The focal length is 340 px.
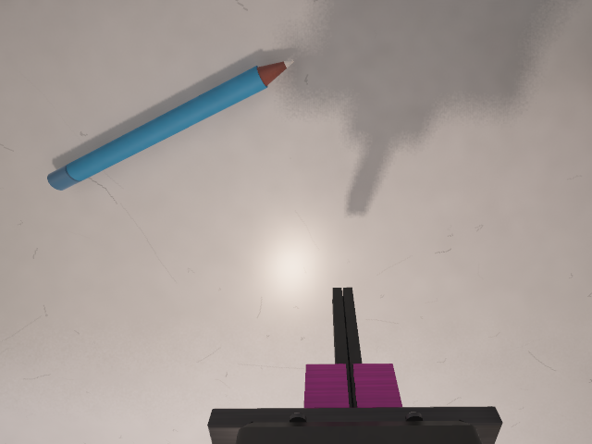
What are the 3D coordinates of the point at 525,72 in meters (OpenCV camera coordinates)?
(0.106, -0.069, 0.146)

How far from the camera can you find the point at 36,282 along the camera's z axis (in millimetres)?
229

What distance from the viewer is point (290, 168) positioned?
0.586 feet

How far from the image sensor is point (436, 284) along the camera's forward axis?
0.666 ft

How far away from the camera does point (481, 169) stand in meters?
0.168

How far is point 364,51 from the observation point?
0.492ft

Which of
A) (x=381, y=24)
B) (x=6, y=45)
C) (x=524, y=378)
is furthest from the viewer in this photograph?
(x=524, y=378)

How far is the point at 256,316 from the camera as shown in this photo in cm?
22.7

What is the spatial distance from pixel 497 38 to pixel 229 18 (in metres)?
0.118

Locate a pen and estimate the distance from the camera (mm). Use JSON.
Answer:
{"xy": [167, 124], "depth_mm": 164}

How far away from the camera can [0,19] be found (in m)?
0.161

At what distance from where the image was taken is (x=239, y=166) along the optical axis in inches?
7.11

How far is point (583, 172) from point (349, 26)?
0.141 meters

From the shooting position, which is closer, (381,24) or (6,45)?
(381,24)

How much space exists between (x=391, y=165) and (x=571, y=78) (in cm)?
9.0

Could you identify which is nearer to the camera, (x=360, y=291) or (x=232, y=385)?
(x=360, y=291)

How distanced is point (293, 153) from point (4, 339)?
9.79 inches

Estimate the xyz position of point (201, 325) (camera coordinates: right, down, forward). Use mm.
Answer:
(-63, 70, 235)
